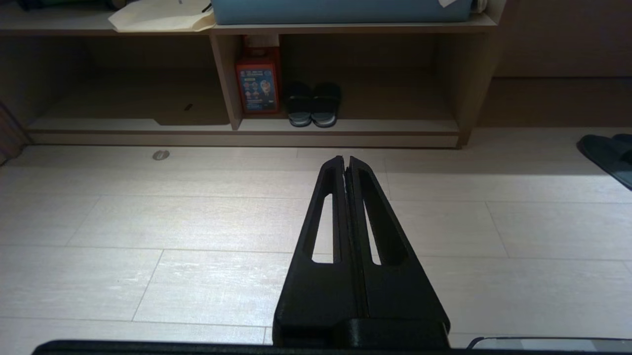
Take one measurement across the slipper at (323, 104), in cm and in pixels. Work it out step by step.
Actual size ≈ 9.9 cm
Edges: (312, 103), (338, 106)
Size in the image = √((338 - 312)² + (106 - 103)²) = 26 px
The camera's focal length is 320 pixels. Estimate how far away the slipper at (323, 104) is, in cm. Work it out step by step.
Distance from the camera = focal length × actual size / size in the image = 320 × 9.9 / 26 = 121.8 cm
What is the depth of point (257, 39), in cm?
115.6
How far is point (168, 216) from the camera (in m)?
0.962
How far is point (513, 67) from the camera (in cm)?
146.8
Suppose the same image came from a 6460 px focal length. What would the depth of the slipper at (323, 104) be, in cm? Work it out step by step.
Distance from the camera = focal length × actual size / size in the image = 6460 × 9.9 / 26 = 2459.8 cm
